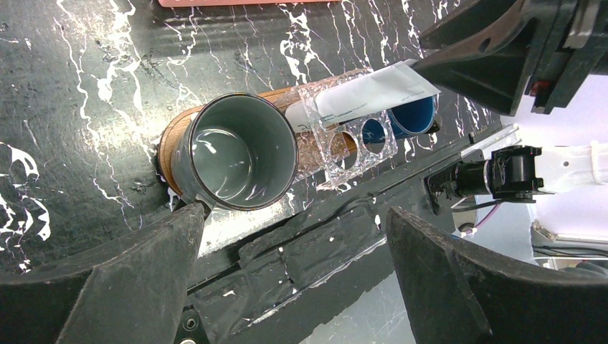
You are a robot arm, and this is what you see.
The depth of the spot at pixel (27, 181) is 9.9 in.
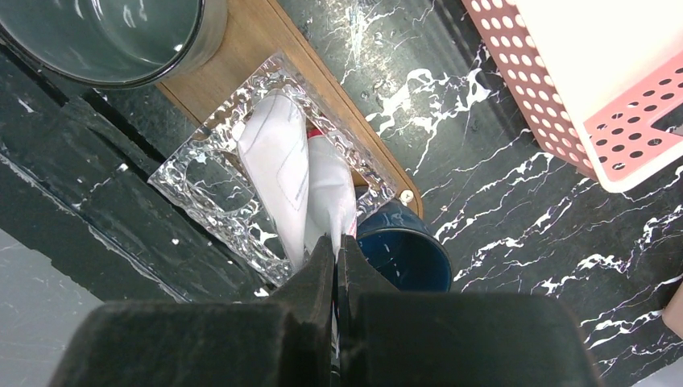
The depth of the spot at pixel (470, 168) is 12.7 in.
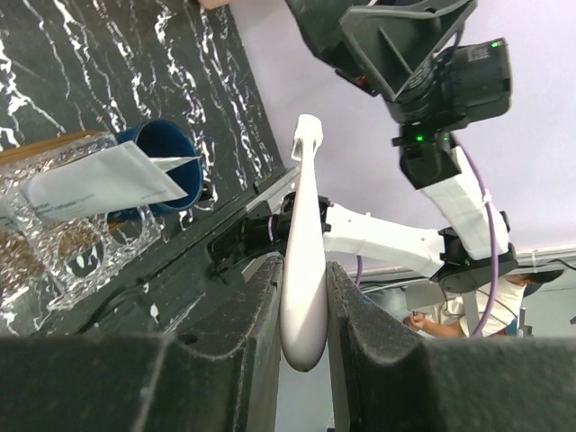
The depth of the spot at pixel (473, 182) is 18.3 in.
